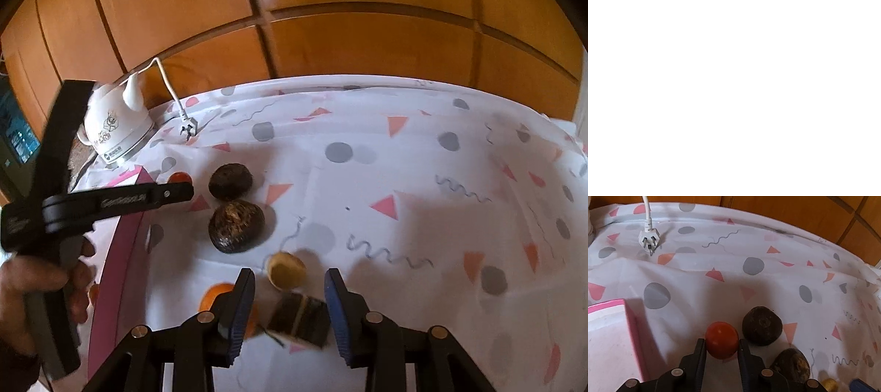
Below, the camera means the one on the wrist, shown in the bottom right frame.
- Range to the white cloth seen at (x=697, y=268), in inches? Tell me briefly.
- Along the camera's viewing axis, the white cloth seen at (x=697, y=268) is 7.5 inches out.
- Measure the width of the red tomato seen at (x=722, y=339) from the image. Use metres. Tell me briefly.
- The red tomato seen at (x=722, y=339) measures 0.025 metres across.
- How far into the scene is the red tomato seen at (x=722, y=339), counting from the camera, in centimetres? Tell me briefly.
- Along the camera's viewing axis, the red tomato seen at (x=722, y=339) is 10.9 centimetres out.
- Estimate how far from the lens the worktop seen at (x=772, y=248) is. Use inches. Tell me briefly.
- The camera is separated from the worktop seen at (x=772, y=248) by 10.3 inches.
